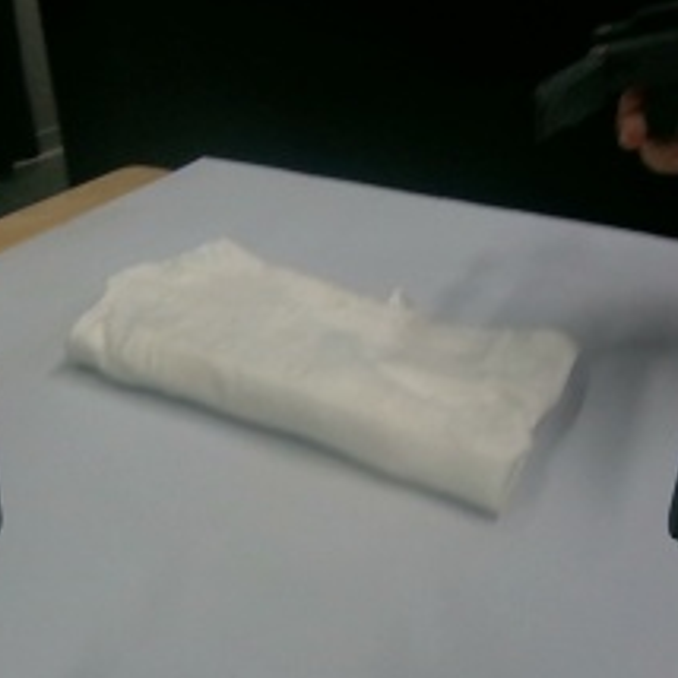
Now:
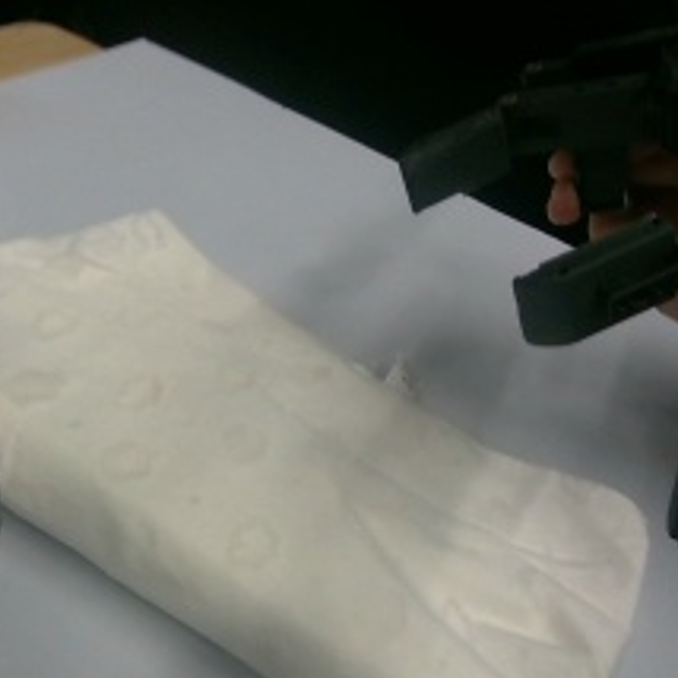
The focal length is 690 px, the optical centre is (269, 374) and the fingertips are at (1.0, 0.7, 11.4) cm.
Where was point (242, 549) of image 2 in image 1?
[292, 373]
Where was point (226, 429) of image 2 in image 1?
[280, 331]
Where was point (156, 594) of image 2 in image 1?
[247, 409]
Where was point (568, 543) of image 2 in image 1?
[518, 362]
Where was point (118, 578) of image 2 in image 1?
[225, 409]
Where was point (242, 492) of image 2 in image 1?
[291, 353]
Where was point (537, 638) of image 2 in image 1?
[489, 403]
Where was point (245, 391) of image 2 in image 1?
[290, 315]
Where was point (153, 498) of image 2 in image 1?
[239, 359]
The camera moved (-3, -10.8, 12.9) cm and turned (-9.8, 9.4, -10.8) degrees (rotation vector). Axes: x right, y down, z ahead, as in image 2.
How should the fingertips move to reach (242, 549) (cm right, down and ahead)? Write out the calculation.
Match in image 1: (292, 373)
Lens distortion: small
Corrected for the turn = (292, 373) rotated by (9.8, -9.4, 10.8) degrees = (189, 247)
Parallax in y = 247 − 549 = -302 px
Pixels from centre = 247 − 374 = -127 px
Depth = (focal length × move down − pixels from centre × move ahead) / parallax = (690 × (-10.8) − (-127) × 12.9) / (-302) = (-7452 − (-1638.3)) / (-302) = -5813.7 / (-302) = 19.3 cm
Right of the camera = (x − centre x) × depth / focal length = (242 − 269) × 19.3 / 690 = -0.8 cm
Down from the camera = (y − centre y) × depth / focal length = (549 − 374) × 19.3 / 690 = 4.9 cm
Offset = (right, down, depth) − fingertips = (-0.8, 4.9, 19.3) − (1.0, 0.7, 11.4) = (-1.8, 4.2, 7.9) cm
If I closed now, would that point be between the fingertips? no
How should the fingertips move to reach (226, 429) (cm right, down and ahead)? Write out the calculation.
Match in image 1: (280, 331)
Lens distortion: small
Corrected for the turn = (280, 331) rotated by (9.8, -9.4, 10.8) degrees = (185, 201)
Parallax in y = 201 − 429 = -228 px
Pixels from centre = 201 − 374 = -173 px
Depth = (focal length × move down − pixels from centre × move ahead) / parallax = (690 × (-10.8) − (-173) × 12.9) / (-228) = (-7452 − (-2231.7)) / (-228) = -5220.3 / (-228) = 22.9 cm
Right of the camera = (x − centre x) × depth / focal length = (226 − 269) × 22.9 / 690 = -1.4 cm
Down from the camera = (y − centre y) × depth / focal length = (429 − 374) × 22.9 / 690 = 1.8 cm
Offset = (right, down, depth) − fingertips = (-1.4, 1.8, 22.9) − (1.0, 0.7, 11.4) = (-2.4, 1.1, 11.5) cm
If I closed now, would that point be between the fingertips? no
